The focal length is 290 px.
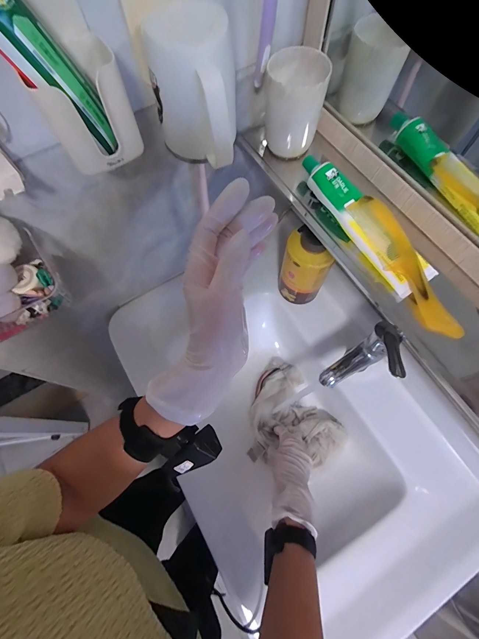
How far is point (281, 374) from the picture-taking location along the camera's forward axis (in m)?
0.692

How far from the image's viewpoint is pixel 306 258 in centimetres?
49.4

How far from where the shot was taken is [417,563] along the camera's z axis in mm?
465

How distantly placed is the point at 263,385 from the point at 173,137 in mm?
527

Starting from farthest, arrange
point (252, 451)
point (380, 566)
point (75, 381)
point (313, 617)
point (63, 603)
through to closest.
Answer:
1. point (75, 381)
2. point (252, 451)
3. point (380, 566)
4. point (313, 617)
5. point (63, 603)

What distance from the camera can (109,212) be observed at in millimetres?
437

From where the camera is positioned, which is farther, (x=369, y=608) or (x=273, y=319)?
(x=273, y=319)

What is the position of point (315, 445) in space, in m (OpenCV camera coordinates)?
(0.158, 0.265, 0.617)

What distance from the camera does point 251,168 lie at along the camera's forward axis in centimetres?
51.0

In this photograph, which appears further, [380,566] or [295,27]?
[380,566]

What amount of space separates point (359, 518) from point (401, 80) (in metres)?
0.743

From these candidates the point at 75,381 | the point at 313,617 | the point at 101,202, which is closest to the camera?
the point at 313,617

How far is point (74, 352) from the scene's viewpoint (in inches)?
27.46

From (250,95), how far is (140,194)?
0.675ft

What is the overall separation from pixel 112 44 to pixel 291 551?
1.998 ft

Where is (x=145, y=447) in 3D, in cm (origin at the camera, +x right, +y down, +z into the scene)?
(-8.9, 12.0, 27.7)

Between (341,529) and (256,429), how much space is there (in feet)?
0.763

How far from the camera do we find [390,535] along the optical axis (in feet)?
1.597

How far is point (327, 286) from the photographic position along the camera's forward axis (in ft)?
2.083

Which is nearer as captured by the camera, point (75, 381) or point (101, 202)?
point (101, 202)

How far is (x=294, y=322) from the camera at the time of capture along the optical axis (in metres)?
0.667

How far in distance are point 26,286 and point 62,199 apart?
0.399 feet

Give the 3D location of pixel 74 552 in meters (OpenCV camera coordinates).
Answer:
(-0.146, 0.206, 0.260)
